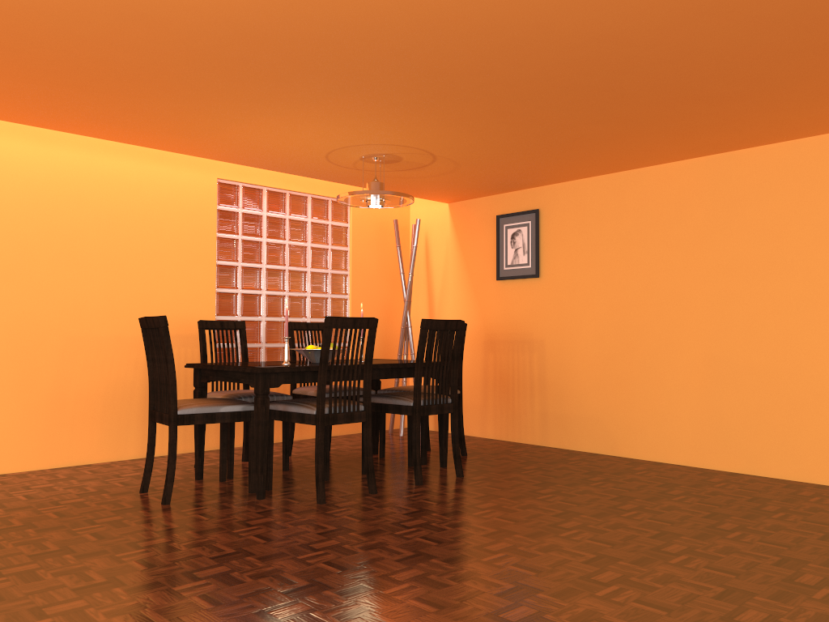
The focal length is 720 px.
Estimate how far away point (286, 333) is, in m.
3.497
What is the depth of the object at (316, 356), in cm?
375.3
